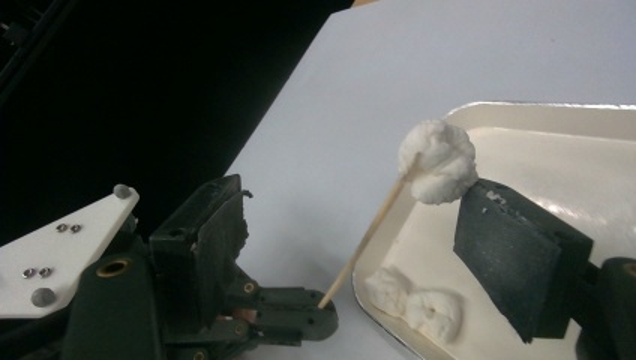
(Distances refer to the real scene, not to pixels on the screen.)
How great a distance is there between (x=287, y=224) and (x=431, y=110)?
16.7 cm

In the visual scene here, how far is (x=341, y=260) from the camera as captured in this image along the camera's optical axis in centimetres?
24.9

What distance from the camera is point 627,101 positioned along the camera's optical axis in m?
0.17

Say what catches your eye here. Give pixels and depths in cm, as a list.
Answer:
- white tray (525,113): 18.7 cm
- white puffy ball (437,161): 8.6 cm

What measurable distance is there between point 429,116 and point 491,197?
190 millimetres

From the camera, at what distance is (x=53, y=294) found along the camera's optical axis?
120 millimetres

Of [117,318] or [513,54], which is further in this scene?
[513,54]

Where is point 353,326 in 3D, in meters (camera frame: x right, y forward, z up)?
(0.023, 0.213, -0.096)

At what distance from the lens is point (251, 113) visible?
1034 mm

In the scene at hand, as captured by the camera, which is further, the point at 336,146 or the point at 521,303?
the point at 336,146

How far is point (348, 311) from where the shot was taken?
221 mm

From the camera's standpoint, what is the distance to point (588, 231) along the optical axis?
150mm

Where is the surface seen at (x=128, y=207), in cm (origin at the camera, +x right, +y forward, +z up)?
(-8.7, 14.8, -1.3)

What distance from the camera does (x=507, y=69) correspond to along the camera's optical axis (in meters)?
0.23

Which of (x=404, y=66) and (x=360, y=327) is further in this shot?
(x=404, y=66)

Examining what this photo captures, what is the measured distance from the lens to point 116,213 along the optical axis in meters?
0.14

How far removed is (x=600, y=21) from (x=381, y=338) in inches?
9.23

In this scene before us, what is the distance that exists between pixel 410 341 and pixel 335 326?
4.0 centimetres
